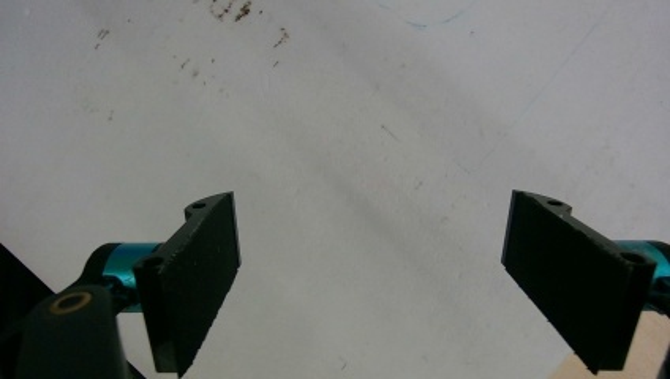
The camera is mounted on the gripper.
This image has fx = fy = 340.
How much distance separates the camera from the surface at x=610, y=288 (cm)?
6.7 centimetres

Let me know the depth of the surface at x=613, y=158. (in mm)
221 millimetres

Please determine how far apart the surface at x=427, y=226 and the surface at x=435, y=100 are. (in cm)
8.4 centimetres

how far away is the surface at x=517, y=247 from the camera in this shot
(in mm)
102 millimetres

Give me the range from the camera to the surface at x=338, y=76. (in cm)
23.2 centimetres

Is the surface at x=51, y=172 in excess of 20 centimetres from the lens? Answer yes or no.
yes

